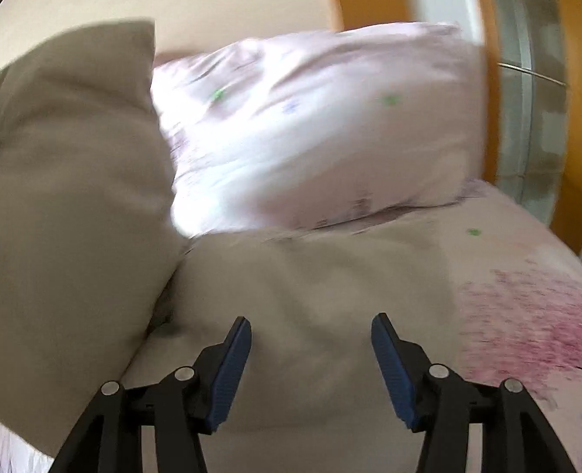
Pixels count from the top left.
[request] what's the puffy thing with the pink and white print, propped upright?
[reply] a pillow
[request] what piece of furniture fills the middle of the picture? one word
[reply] bed
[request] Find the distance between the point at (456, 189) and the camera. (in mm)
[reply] About 381 mm
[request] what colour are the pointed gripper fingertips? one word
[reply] blue
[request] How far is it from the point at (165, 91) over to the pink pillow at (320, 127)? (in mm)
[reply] About 248 mm
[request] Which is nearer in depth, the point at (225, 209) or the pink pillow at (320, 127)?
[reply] The pink pillow at (320, 127)
